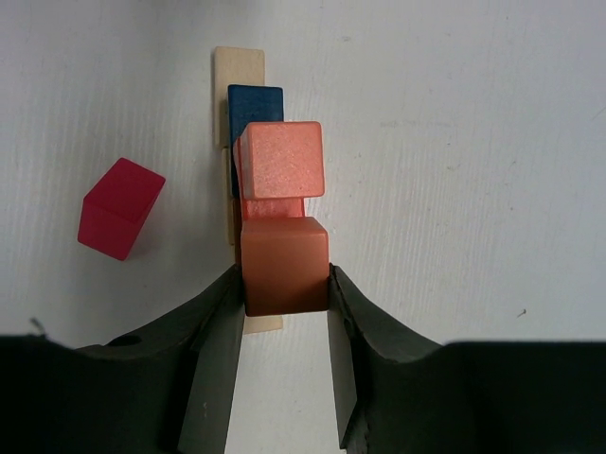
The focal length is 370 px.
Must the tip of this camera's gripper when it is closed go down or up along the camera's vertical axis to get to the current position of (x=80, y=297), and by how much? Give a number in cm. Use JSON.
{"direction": "down", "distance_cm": 2.3}

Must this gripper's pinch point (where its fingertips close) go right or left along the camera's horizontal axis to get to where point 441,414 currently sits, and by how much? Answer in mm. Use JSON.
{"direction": "right", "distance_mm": 21}

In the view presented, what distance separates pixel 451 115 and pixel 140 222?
0.755ft

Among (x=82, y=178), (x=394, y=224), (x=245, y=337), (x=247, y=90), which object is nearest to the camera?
(x=247, y=90)

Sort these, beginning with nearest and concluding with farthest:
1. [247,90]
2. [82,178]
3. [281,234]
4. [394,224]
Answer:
[281,234] < [247,90] < [82,178] < [394,224]

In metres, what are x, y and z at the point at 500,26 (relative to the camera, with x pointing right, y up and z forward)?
(0.151, 0.159, 0.281)

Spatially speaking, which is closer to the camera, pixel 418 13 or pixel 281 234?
pixel 281 234

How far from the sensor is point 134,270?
23.3 cm

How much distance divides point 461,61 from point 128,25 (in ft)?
0.756

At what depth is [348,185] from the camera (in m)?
0.263

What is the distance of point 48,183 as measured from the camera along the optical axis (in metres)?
0.217

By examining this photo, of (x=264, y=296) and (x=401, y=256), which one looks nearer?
(x=264, y=296)

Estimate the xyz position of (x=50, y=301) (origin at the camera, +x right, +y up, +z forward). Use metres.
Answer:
(-0.153, -0.042, 0.222)

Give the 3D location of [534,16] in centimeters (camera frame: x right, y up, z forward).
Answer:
(18.1, 17.0, 28.7)

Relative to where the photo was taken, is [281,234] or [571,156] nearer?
[281,234]

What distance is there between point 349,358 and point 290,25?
9.13 inches

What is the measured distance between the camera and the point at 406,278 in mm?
281

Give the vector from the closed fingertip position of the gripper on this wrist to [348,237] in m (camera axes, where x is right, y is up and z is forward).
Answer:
(0.039, 0.013, 0.117)

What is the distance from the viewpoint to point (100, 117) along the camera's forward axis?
22.0 centimetres

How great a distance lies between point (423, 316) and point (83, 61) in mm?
287

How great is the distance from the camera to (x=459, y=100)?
278mm

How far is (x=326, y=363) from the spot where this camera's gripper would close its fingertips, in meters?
0.147

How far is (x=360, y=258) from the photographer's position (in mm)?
270

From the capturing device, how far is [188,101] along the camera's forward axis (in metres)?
0.232

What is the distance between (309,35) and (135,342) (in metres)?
0.235

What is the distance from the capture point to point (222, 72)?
22.2cm

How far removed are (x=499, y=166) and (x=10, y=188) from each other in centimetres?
33.6
